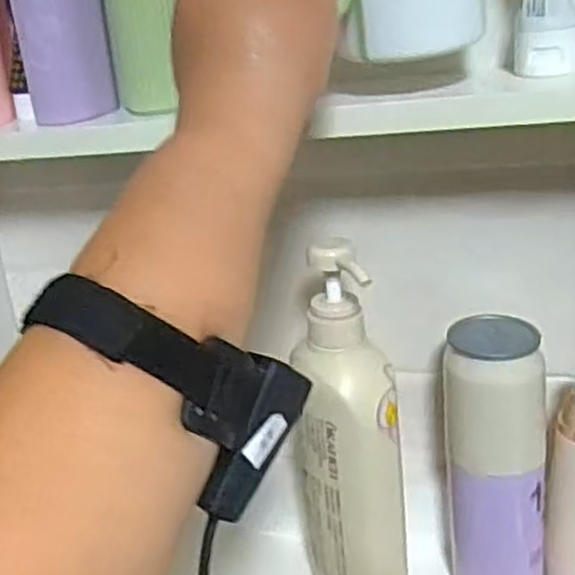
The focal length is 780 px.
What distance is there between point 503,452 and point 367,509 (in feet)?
0.30

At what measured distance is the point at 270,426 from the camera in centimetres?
33.5

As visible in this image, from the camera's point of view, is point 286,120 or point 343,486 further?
point 343,486

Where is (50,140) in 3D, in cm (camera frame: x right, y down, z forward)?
(-15.7, -9.7, 49.5)

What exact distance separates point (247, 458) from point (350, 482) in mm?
183

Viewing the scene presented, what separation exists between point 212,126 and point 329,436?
0.24 metres

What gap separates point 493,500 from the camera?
20.54 inches

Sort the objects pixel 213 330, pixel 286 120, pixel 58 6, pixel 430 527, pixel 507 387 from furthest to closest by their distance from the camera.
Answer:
pixel 430 527 > pixel 507 387 > pixel 58 6 > pixel 286 120 > pixel 213 330

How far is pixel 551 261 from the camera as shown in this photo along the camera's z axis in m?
0.52

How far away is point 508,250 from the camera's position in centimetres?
52.8

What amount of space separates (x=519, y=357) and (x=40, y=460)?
31.9cm

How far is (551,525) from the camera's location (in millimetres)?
539

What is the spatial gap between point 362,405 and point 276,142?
21.2 cm

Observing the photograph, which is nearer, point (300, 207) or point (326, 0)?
point (326, 0)

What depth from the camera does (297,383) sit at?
13.66 inches

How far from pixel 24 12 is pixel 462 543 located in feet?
1.46

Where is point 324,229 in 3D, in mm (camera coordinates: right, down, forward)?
(24, -40, 533)

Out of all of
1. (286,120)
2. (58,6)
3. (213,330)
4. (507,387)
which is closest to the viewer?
(213,330)

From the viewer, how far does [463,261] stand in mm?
538

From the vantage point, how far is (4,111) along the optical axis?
0.50m

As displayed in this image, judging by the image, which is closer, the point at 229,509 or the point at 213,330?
the point at 213,330

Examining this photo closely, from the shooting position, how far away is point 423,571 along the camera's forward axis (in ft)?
1.89

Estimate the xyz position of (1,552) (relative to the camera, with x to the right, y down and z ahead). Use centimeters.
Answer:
(-8.5, 7.9, 22.9)
